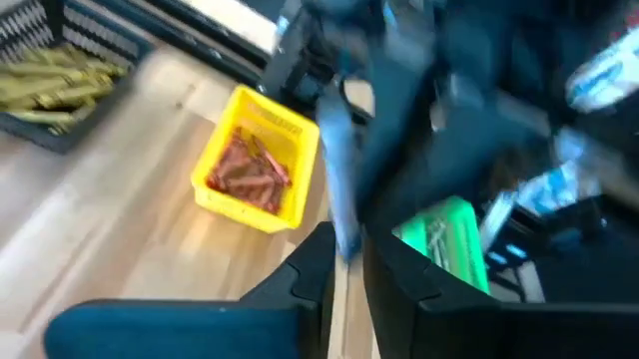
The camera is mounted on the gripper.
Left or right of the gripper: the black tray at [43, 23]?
Left.

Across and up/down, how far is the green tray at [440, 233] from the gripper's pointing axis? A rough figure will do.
Right: 18 centimetres and down: 20 centimetres.

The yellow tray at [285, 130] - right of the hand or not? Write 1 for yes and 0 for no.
0

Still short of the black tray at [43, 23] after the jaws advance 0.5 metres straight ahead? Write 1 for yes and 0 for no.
0

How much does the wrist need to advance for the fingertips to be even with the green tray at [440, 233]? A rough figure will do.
36 centimetres.

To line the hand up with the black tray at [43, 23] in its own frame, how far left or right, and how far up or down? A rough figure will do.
Left: 30 centimetres and up: 10 centimetres.

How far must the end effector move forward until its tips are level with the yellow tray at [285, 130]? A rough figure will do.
32 centimetres.

